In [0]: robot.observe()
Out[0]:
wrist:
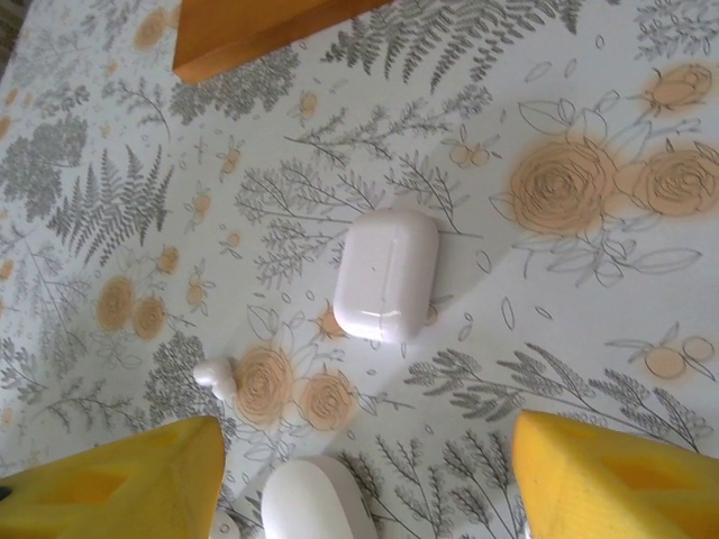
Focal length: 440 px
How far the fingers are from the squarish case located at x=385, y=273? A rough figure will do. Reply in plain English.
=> Approximately 10 centimeters.
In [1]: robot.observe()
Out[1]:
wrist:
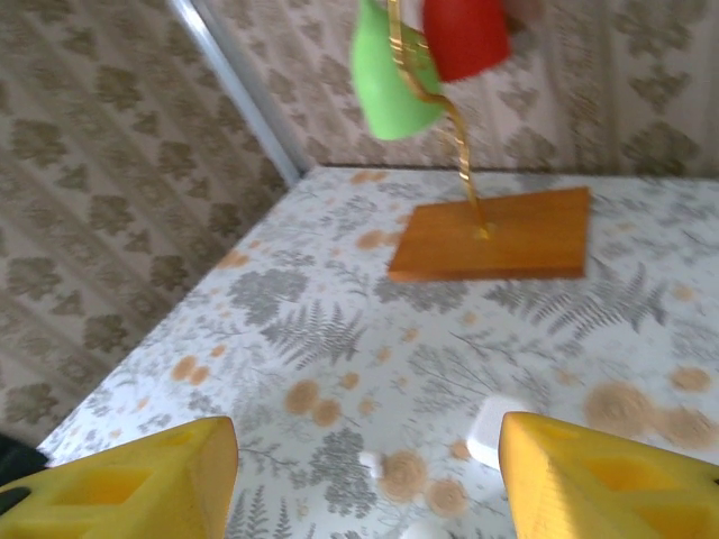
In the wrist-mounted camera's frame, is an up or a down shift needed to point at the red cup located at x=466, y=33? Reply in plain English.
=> The gripper should go up.
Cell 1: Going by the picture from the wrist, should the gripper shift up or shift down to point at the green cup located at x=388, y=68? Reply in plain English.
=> Up, in its own frame.
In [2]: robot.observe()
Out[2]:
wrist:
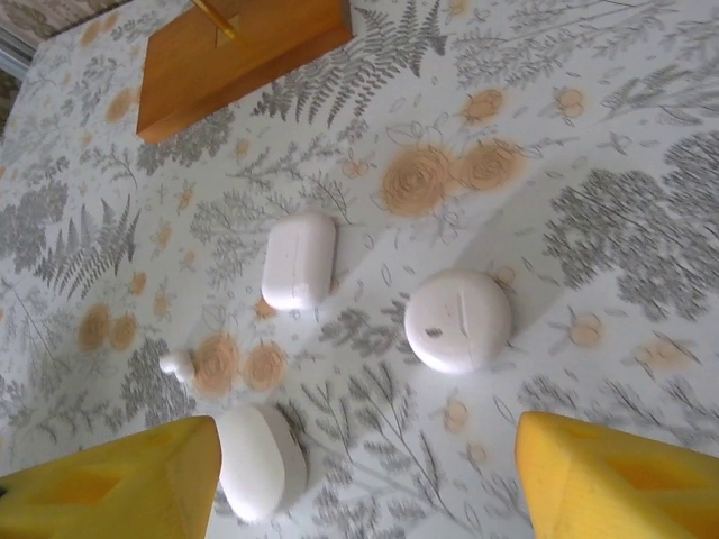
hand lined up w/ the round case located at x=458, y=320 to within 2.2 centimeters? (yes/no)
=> no
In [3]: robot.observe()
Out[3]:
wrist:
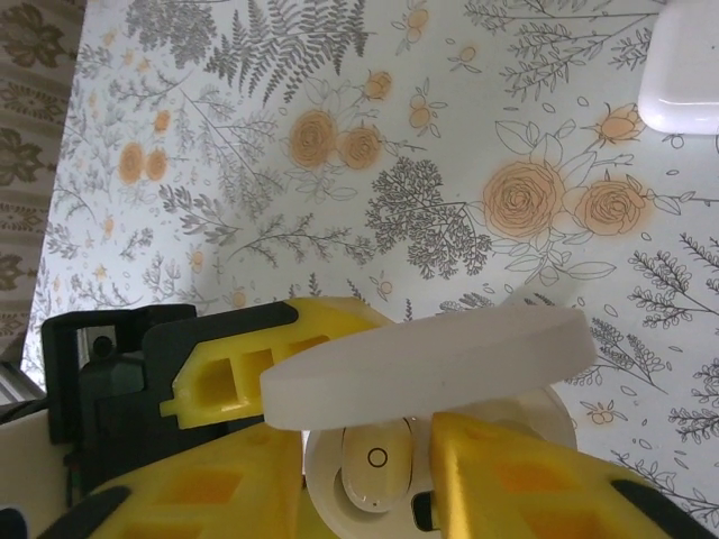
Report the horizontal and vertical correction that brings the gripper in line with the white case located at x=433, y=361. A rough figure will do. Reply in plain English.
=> About 1 centimeter to the right and 3 centimeters up.
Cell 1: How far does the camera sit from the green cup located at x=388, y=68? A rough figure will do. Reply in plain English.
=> About 39 centimeters from the camera.
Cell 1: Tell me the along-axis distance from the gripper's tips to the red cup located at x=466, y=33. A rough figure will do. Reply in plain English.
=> 38 centimeters.
